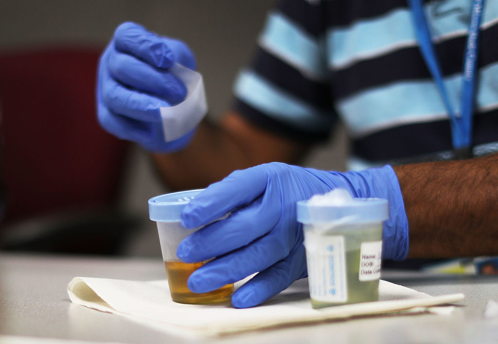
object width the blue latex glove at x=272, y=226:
96mm.
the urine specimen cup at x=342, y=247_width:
55mm.
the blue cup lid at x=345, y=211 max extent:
65mm.
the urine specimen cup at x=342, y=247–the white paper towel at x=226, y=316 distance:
97mm.
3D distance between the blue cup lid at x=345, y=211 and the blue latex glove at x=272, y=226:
81mm.
